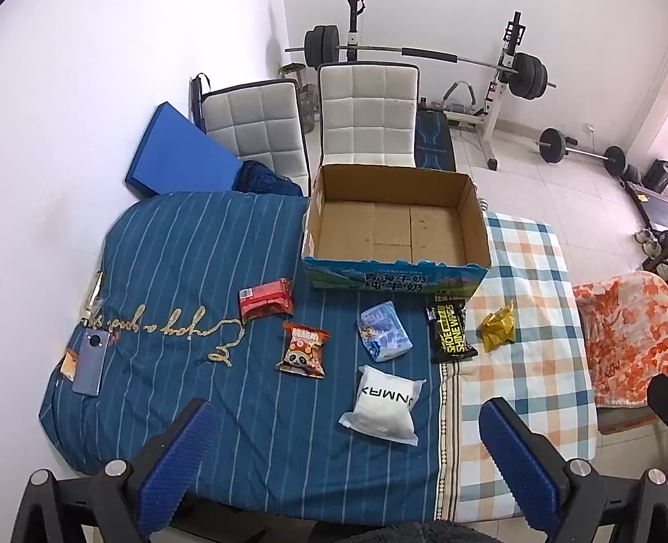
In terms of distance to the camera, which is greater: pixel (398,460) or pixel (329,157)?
pixel (329,157)

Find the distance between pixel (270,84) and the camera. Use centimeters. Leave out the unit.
101.5

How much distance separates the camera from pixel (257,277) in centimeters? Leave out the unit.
66.8

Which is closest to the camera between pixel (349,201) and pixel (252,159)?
pixel (349,201)

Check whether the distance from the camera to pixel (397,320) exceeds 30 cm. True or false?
True

